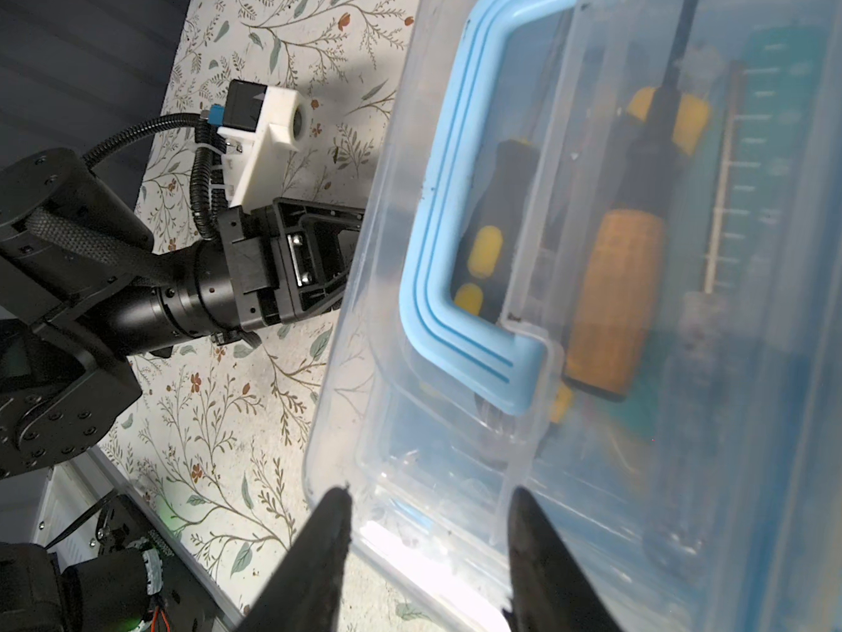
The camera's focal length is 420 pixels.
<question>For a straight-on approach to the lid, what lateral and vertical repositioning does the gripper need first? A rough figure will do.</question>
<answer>Right by 5 cm; up by 9 cm.</answer>
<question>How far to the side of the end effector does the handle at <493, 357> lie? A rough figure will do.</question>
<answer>Right by 2 cm.</answer>
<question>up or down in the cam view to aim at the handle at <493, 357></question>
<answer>Up.</answer>
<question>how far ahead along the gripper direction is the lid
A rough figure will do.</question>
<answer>7 cm.</answer>
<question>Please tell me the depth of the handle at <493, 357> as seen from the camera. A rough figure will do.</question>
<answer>12 cm.</answer>
